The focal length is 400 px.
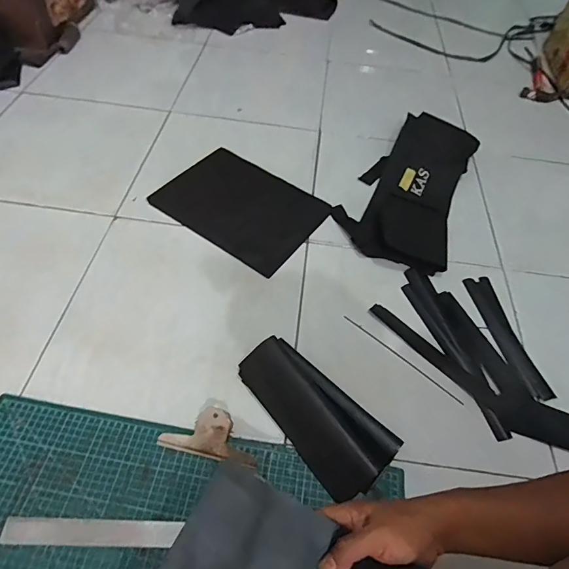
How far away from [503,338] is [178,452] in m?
0.584

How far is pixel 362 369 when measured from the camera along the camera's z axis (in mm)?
657

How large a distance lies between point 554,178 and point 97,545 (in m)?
1.268

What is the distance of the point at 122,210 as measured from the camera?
835mm

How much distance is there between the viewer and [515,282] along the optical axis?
31.45 inches

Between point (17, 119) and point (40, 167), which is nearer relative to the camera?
point (40, 167)

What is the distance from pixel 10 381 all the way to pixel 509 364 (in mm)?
802

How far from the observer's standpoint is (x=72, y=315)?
0.674m

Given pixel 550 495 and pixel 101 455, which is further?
pixel 101 455

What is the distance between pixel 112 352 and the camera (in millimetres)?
646

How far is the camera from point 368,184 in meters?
0.918

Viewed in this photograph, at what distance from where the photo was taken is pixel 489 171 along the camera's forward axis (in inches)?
42.99

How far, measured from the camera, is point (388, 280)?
76.7 centimetres

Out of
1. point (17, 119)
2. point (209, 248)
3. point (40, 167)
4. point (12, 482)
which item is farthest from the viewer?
point (17, 119)

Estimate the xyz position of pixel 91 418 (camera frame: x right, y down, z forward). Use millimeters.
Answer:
(-281, 196, 580)

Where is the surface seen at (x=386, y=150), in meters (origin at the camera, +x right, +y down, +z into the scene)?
(0.262, -0.342, 1.020)

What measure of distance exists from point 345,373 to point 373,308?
0.143m

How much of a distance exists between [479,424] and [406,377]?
0.415 feet

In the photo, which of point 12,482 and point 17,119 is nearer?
point 12,482

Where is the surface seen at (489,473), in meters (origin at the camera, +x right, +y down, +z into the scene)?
(0.295, 0.272, 0.574)

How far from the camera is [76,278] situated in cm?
71.4

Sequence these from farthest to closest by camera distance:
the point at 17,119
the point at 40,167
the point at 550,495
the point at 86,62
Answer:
1. the point at 86,62
2. the point at 17,119
3. the point at 40,167
4. the point at 550,495

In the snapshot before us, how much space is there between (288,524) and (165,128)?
35.68 inches
